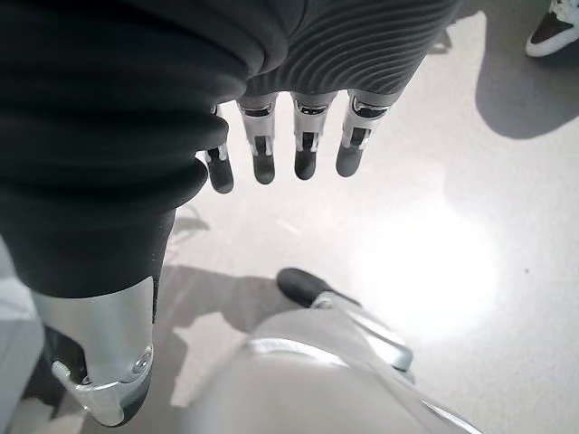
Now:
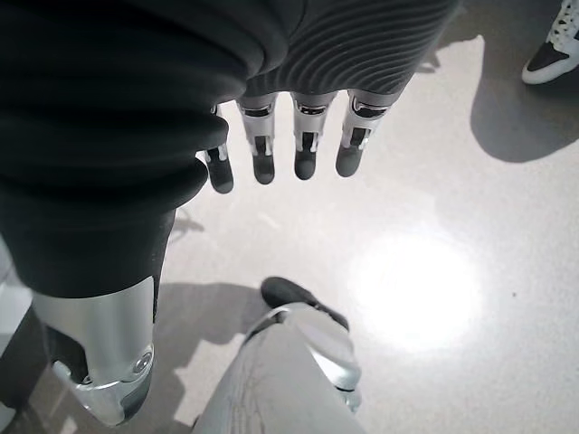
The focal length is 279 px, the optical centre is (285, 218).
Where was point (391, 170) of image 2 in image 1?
[397, 155]
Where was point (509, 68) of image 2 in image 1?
[512, 42]
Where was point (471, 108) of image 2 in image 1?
[476, 87]
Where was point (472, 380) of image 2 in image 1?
[488, 356]
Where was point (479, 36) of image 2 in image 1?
[481, 12]
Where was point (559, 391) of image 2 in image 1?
[575, 363]
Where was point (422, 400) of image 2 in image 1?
[440, 378]
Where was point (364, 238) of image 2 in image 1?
[373, 224]
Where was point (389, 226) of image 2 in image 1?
[398, 211]
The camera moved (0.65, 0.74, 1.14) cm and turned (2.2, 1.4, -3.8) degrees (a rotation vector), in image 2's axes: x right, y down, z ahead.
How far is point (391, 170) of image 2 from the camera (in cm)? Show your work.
Match in image 1: (397, 155)
Lens distortion: small
Corrected for the turn = (397, 155) rotated by (-2.2, -1.4, 3.8) degrees = (392, 174)
Parallax in y = 174 - 170 = 4 px, too small to triangulate
Depth: about 65.6 cm
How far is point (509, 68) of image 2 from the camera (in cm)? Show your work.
Match in image 1: (512, 42)
Lens distortion: small
Corrected for the turn = (512, 42) rotated by (-2.2, -1.4, 3.8) degrees = (506, 74)
Parallax in y = 74 - 68 = 6 px, too small to triangulate
Depth: about 67.2 cm
